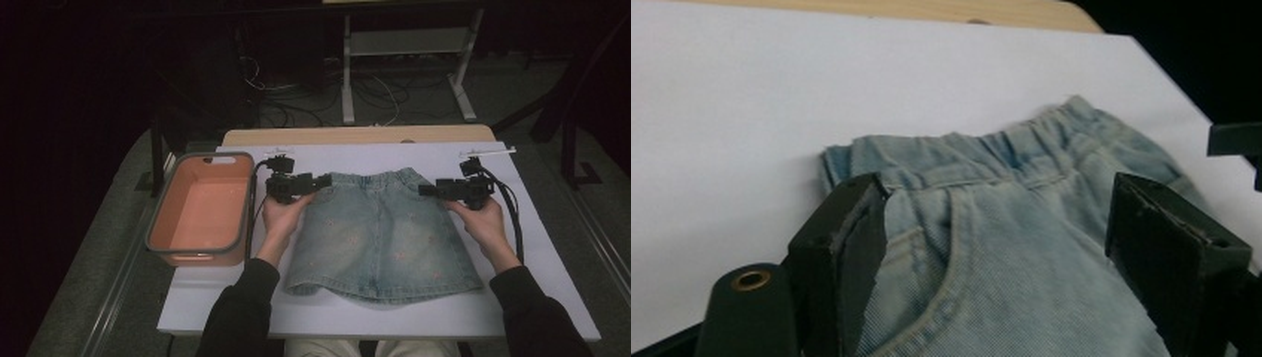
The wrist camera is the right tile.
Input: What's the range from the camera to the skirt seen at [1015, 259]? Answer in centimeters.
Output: 17.6 cm
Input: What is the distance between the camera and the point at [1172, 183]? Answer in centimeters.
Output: 28.9 cm
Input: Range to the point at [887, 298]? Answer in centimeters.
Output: 14.9 cm
